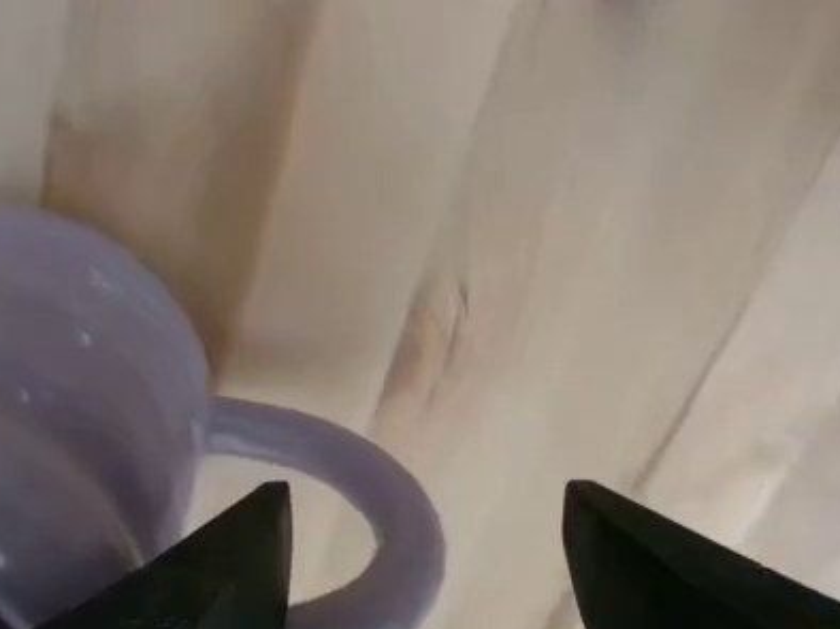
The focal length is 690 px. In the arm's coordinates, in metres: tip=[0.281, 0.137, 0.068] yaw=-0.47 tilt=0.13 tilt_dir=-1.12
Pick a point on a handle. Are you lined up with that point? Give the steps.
Handle: pixel (340, 457)
Spot straight below the gripper: (378, 319)
Error right in the picture ≈ -0.012 m
Error up in the picture ≈ -0.021 m
Picture right, in the arm's axes = (cos(yaw), sin(yaw)) = (cos(-0.47), sin(-0.47)) = (0.892, -0.453)
Picture up, in the arm's axes = (-sin(yaw), cos(yaw)) = (0.453, 0.892)
Move = error right × picture right + error up × picture up = -0.012 × (0.892, -0.453) + (-0.021) × (0.453, 0.892) = (-0.020, -0.013) m
New position = tip + move = (0.281, 0.137) + (-0.020, -0.013) = (0.261, 0.124) m
Length of the move = √((-0.020)² + (-0.013)²) = 0.024 m
Lined up (within 0.02 m)? 0.024 ≥ 0.02, so no
